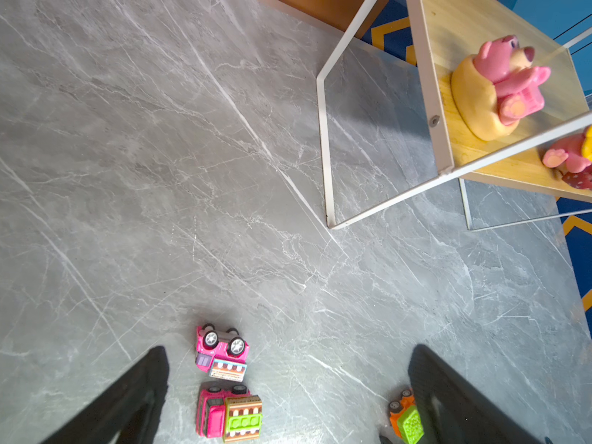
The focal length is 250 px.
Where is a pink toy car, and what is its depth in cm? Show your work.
Position in the image: (222, 349)
Endpoints: (196, 347), (247, 356)
Apparent span = √((247 − 196)² + (356 − 347)²) = 52 px
True span ≈ 4.4 cm
Distance = focal length × true span / apparent span = 250 × 4.4 / 52 = 21.2 cm
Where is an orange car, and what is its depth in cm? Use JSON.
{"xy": [404, 418], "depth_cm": 26.8}
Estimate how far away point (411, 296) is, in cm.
34.1
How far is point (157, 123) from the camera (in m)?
0.251
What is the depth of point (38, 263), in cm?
19.3
